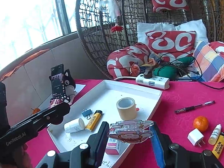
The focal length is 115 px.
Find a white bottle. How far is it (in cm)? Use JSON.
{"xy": [74, 126], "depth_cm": 29.1}
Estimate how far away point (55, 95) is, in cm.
42.3
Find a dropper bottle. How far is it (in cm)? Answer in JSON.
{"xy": [214, 134], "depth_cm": 19.9}
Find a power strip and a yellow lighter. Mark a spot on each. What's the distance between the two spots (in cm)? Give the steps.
Power strip: pixel (152, 81), depth ~ 41.4 cm
Yellow lighter: pixel (94, 120), depth ~ 32.5 cm
Difference across the image ~ 22.7 cm
Depth difference = 41.4 - 32.5 = 8.9 cm
Total distance = sqrt(difference across the image**2 + depth difference**2) = sqrt(22.7**2 + 8.9**2) = 24.4 cm
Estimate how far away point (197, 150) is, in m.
0.200
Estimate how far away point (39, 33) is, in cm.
55.7
